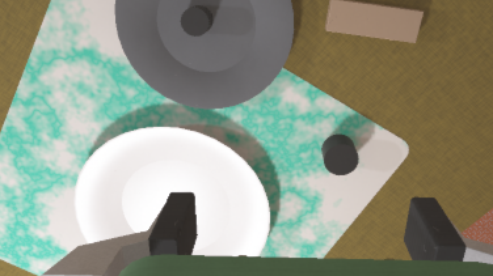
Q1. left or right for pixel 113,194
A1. left

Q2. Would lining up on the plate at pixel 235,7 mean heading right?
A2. no

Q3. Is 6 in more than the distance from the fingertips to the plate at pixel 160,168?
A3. no

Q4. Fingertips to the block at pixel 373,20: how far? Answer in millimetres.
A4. 297 mm

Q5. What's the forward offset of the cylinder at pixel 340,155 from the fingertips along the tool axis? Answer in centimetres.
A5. 26.9 cm

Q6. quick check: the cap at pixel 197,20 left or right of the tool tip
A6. left

